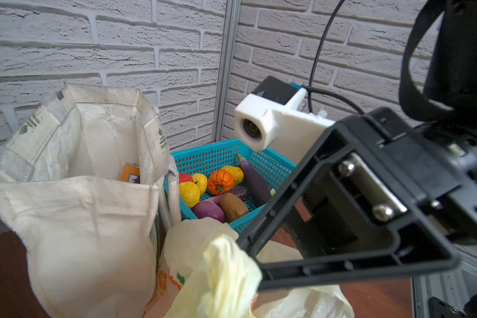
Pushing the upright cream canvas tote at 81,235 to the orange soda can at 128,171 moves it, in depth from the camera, farther
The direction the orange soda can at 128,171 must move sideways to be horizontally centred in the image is right.
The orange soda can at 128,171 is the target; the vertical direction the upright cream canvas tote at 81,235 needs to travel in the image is up.
